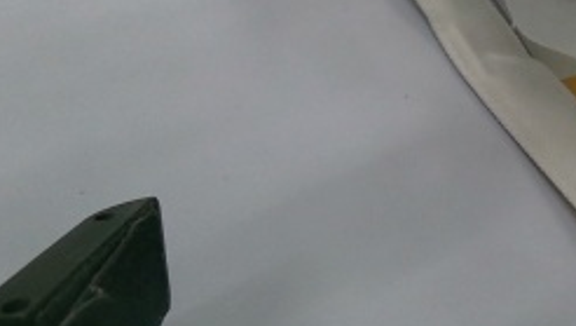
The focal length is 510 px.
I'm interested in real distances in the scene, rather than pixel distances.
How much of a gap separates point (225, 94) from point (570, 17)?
0.105 meters

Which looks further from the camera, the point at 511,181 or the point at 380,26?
the point at 380,26

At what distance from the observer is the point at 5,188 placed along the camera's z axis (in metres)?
0.153

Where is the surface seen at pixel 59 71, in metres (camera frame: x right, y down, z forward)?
(-0.072, -0.029, 0.170)

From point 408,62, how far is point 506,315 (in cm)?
9.4

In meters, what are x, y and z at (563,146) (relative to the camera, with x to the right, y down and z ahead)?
(0.096, -0.006, 0.169)

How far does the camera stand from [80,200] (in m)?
0.154

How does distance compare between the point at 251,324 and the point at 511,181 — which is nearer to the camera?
the point at 251,324

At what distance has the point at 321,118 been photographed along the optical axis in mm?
172

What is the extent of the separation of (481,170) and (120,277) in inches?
5.13

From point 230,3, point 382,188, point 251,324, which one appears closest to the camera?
point 251,324

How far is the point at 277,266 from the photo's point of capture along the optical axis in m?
0.151

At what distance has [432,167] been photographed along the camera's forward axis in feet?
0.554

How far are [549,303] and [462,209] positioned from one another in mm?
40

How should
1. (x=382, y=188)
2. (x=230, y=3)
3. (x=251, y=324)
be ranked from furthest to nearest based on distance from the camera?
(x=230, y=3) → (x=382, y=188) → (x=251, y=324)

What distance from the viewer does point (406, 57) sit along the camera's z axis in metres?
0.186

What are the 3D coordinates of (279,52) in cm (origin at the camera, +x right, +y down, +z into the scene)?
(-0.2, -3.8, 18.1)

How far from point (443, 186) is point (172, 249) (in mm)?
89

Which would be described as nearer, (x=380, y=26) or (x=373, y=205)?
(x=373, y=205)

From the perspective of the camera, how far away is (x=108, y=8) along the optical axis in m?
0.182

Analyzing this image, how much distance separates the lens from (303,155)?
16.6cm

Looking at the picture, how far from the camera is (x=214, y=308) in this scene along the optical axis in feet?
0.475
